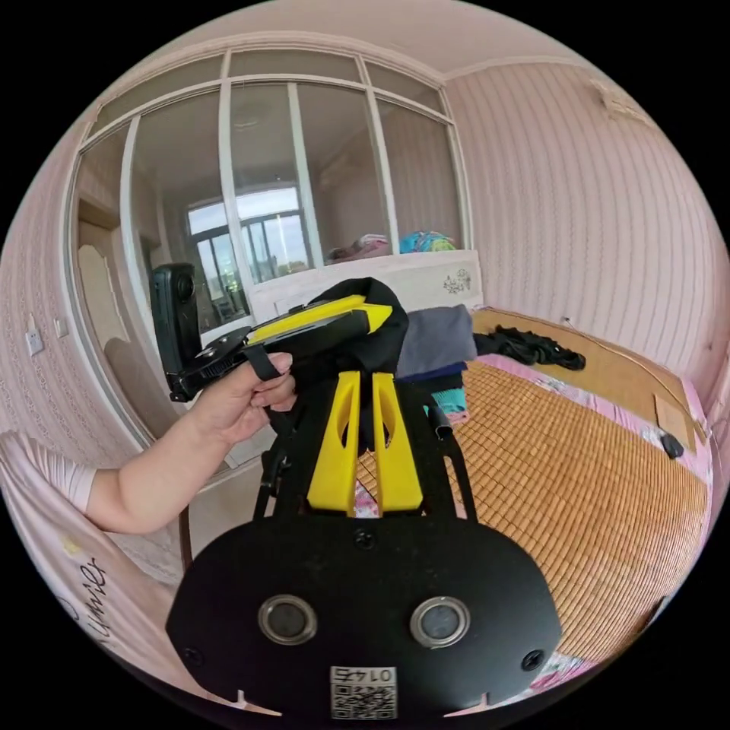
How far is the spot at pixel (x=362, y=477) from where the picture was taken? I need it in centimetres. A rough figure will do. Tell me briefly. The depth of the spot at pixel (x=362, y=477) is 55 centimetres.
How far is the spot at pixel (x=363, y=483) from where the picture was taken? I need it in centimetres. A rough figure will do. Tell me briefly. The depth of the spot at pixel (x=363, y=483) is 53 centimetres.
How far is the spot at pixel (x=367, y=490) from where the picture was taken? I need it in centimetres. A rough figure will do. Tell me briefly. The depth of the spot at pixel (x=367, y=490) is 51 centimetres.
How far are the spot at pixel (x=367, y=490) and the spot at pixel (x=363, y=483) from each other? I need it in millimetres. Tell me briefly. Between the spot at pixel (x=367, y=490) and the spot at pixel (x=363, y=483), the distance is 28 millimetres.
